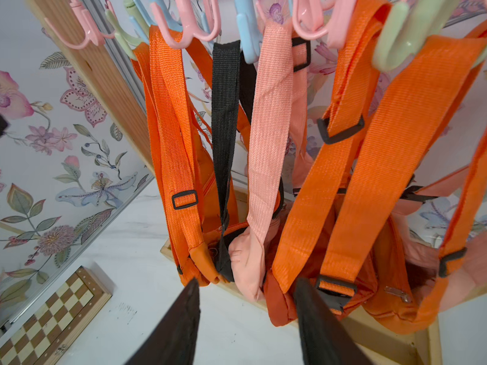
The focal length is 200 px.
[request] The orange strap located at x=356, y=76: lateral and vertical shift needed to align the TCP?
A. 6.7 centimeters to the right, 8.2 centimeters down B. 6.7 centimeters to the right, 8.2 centimeters up C. 6.7 centimeters to the left, 8.2 centimeters down D. 6.7 centimeters to the left, 8.2 centimeters up
[reply] B
[request] gripper has to go right for the ribbed black strap located at x=226, y=52?
A. Yes B. No
[reply] B
[request] Quick check: fingertips to the ribbed black strap located at x=226, y=52, along the approach axis, how far?
A. 26.5 centimeters B. 15.6 centimeters
[reply] B
[request] Please estimate how far the orange strap located at x=356, y=76 lies ahead of the gripper tips along its pointing axis.
A. 29.6 centimeters B. 7.8 centimeters C. 15.2 centimeters
[reply] B
